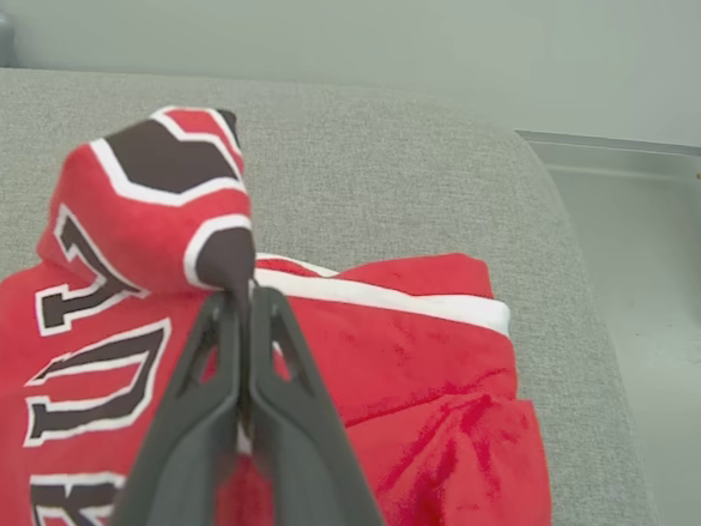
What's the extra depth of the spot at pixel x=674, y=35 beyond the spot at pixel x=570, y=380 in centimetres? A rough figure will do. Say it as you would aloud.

Thirty-nine centimetres.

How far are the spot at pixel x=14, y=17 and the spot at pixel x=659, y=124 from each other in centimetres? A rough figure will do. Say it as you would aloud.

Seventy-nine centimetres.

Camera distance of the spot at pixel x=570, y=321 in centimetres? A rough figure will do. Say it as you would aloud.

Thirty-four centimetres.

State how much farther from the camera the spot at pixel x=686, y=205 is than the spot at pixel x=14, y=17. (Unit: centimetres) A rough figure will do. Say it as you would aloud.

Forty centimetres.

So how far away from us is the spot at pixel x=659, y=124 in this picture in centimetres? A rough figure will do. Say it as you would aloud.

Eighty-four centimetres.

